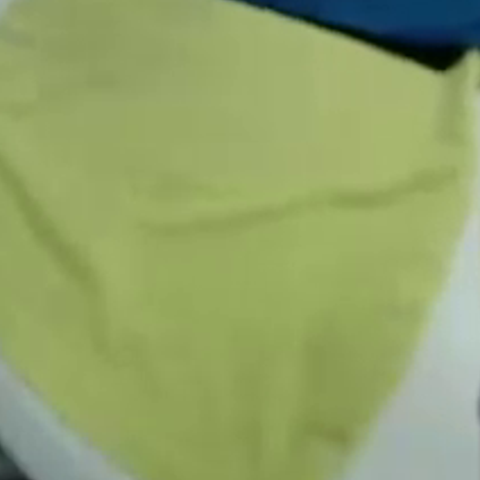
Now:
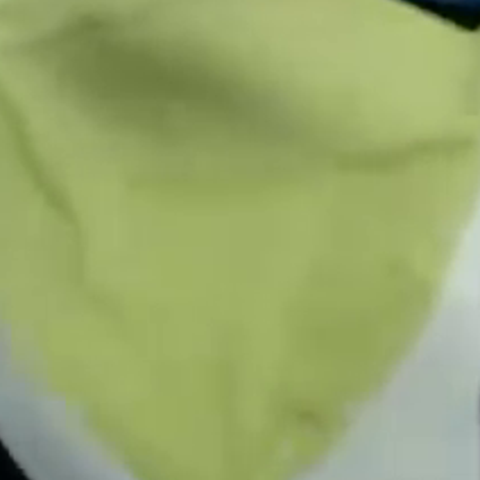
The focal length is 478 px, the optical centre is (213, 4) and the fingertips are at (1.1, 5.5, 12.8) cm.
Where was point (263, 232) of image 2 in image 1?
[262, 268]
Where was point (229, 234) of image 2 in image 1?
[230, 271]
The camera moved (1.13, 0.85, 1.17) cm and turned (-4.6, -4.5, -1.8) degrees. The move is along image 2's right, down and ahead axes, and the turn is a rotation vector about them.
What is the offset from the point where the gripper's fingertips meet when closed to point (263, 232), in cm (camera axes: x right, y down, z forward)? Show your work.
Match in image 1: (262, 268)
Lens distortion: large, but it has little effect on this depth
Without the rotation = (262, 268) rotated by (4.6, 4.5, 1.8) degrees = (290, 224)
Disparity in x = 290 − 263 = 27 px
Pixels from centre = 290 − 213 = 77 px
Depth = (focal length × move right − pixels from centre × move ahead) ÷ disparity = (478 × 1.13 − 77 × 1.17) ÷ 27 = (540.14 − 90.09) ÷ 27 = 450.05 ÷ 27 = 16.7 cm
Right of the camera ≈ 1.9 cm
Down from the camera ≈ 8.7 cm
From the fingertips = (right, down, depth) − fingertips = (1.9, 8.7, 16.7) − (1.1, 5.5, 12.8) = (0.8, 3.2, 3.9) cm
Would the fingertips close on that exact spot? no
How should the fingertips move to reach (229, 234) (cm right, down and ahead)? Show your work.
Match in image 1: (230, 271)
Lens distortion: large, but it has little effect on this depth
Without the rotation = (230, 271) rotated by (4.6, 4.5, 1.8) degrees = (259, 225)
Disparity in x = 259 − 229 = 30 px
Pixels from centre = 259 − 213 = 46 px
Depth = (focal length × move right − pixels from centre × move ahead) ÷ disparity = (478 × 1.13 − 46 × 1.17) ÷ 30 = (540.14 − 53.82) ÷ 30 = 486.32 ÷ 30 = 16.2 cm
Right of the camera ≈ 0.6 cm
Down from the camera ≈ 8.5 cm
From the fingertips = (right, down, depth) − fingertips = (0.6, 8.5, 16.2) − (1.1, 5.5, 12.8) = (-0.5, 3.0, 3.4) cm
Would the fingertips close on that exact spot? no
